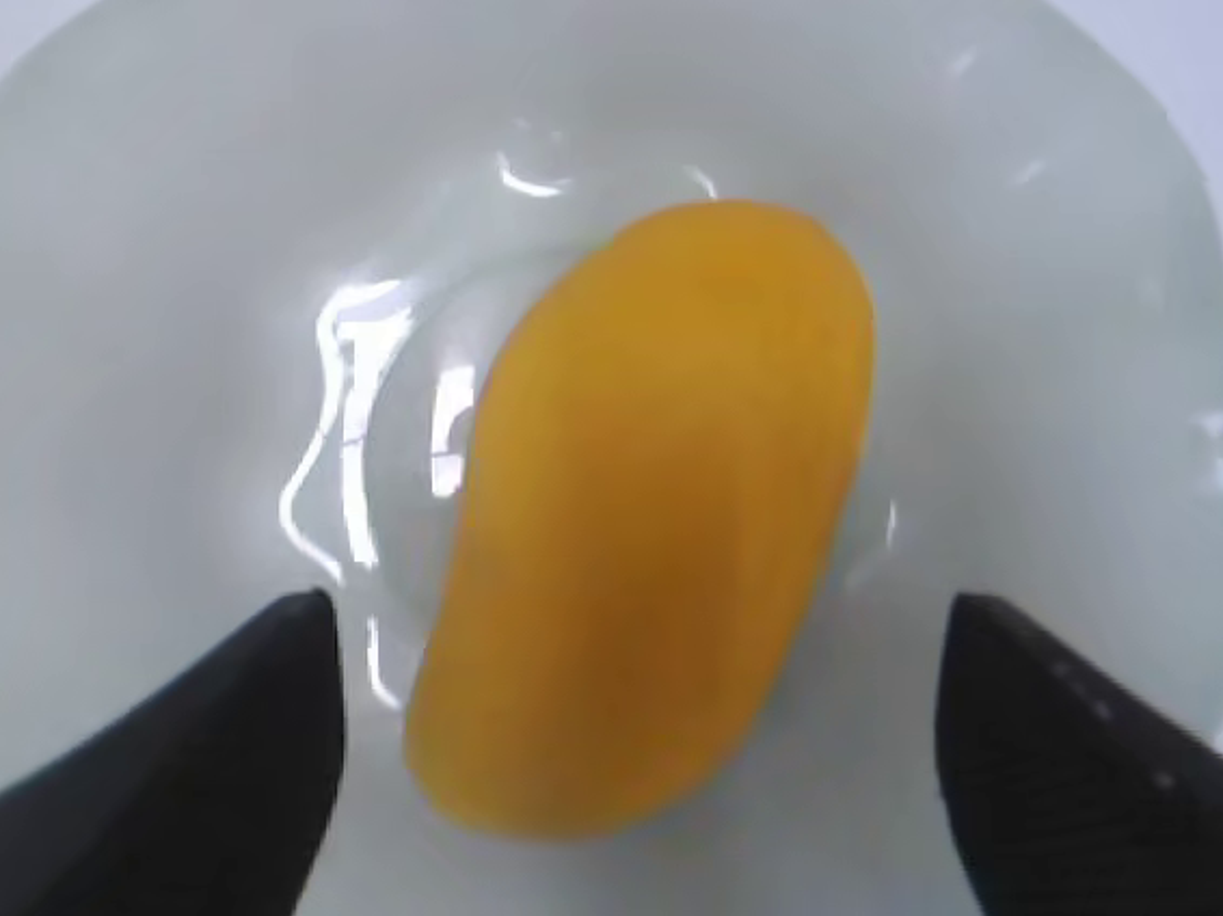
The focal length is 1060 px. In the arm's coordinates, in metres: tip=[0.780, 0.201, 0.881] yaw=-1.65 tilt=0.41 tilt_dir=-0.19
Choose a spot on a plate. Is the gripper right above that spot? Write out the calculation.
Plate: at (251, 227)
Going straight down, the gripper lands at: (617, 618)
Offset right in the image ~ -0.064 m
Offset up in the image ~ 0.065 m
Image right, in the arm's axes = (cos(yaw), sin(yaw)) = (cos(-1.65), sin(-1.65)) = (-0.079, -0.997)
Image up, in the arm's axes = (-sin(yaw), cos(yaw)) = (0.997, -0.079)
Move = offset right * image right + offset up * image up = -0.064 * (-0.079, -0.997) + 0.065 * (0.997, -0.079) = (0.070, 0.059) m
Target = tip + move = (0.780, 0.201) + (0.070, 0.059) = (0.850, 0.260) m
Length of the move = sqrt(0.070**2 + 0.059**2) = 0.092 m
Lined up (within 0.02 m)? 0.092 >= 0.02, so no
